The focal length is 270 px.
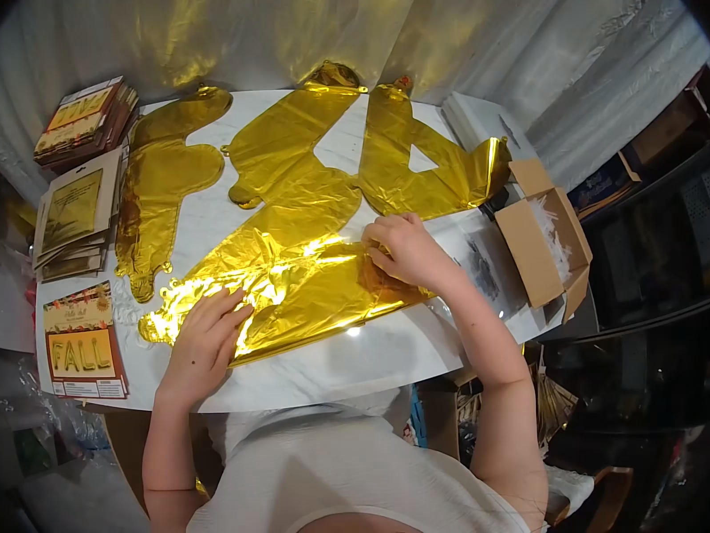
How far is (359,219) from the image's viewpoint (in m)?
0.44

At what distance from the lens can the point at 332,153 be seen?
469 mm

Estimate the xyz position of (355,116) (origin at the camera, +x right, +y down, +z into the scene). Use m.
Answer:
(0.002, -0.313, 0.510)

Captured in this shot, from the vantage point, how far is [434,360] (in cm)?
40.8

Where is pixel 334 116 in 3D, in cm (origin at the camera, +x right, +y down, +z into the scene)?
(-4.2, -30.8, 50.2)

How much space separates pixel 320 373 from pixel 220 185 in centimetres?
33.0

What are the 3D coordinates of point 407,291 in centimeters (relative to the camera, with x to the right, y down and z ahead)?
(8.3, 3.9, 42.7)

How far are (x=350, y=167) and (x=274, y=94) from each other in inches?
9.68

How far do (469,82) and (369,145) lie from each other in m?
0.34

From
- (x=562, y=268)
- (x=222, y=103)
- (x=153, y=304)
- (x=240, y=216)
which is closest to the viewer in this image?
(x=153, y=304)

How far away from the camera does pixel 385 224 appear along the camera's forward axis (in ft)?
1.24

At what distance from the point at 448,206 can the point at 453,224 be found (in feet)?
0.13

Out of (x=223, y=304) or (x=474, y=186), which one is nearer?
(x=223, y=304)

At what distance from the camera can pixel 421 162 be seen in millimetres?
516

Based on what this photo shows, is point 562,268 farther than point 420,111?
No

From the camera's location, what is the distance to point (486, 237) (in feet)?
1.65

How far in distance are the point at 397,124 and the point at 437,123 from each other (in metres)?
0.12

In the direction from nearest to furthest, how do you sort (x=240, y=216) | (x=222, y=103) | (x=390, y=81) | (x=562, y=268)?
(x=240, y=216) < (x=222, y=103) < (x=562, y=268) < (x=390, y=81)

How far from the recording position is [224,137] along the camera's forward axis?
416mm

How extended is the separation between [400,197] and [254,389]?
39.5 centimetres

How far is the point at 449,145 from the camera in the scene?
55.7 cm

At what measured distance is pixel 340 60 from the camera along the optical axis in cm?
47.6

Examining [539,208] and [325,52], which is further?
[539,208]
